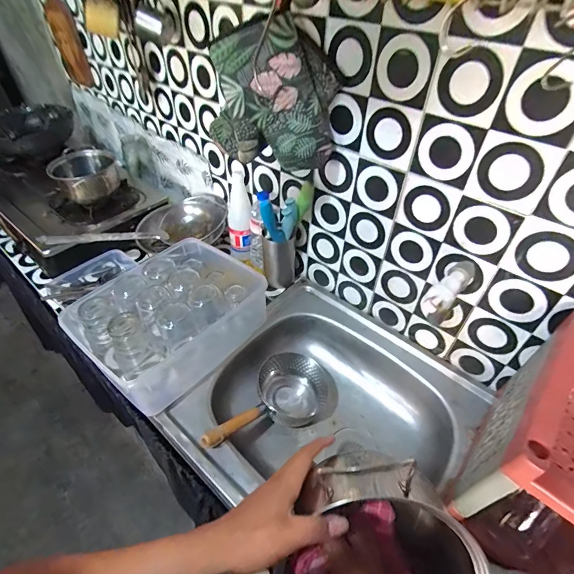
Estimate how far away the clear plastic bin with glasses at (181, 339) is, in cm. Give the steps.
Endpoints: (104, 374), (237, 260)
Actual size ≈ 40.5 cm
Size in pixels = √((237 - 104)² + (374 - 260)²) = 175 px
Focal length ≈ 350 px
Distance from the camera = focal length × actual size / size in pixels = 350 × 40.5 / 175 = 81.0 cm
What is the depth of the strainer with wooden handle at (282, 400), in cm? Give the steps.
Endpoints: (200, 437), (336, 405)
Actual size ≈ 30.5 cm
Size in pixels = √((336 - 200)² + (437 - 405)²) = 140 px
Distance from the camera = focal length × actual size / size in pixels = 350 × 30.5 / 140 = 76.2 cm
